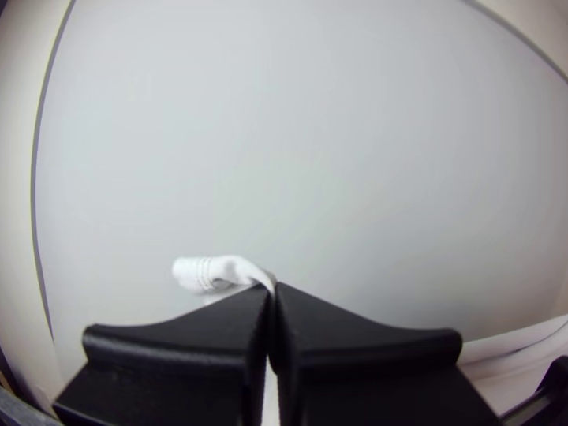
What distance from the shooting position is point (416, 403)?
32mm

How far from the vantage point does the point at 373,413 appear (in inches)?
1.24

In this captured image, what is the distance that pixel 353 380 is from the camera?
3.9cm

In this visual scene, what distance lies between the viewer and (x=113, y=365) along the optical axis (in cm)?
3.6

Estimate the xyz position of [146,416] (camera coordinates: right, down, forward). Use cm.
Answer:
(-1.9, 2.9, 2.7)

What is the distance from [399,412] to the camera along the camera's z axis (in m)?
0.031

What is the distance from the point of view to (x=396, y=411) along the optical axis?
0.102 feet

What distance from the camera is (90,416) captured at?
2.3 centimetres

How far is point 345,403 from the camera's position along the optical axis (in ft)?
0.113

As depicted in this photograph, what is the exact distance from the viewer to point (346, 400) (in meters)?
0.035
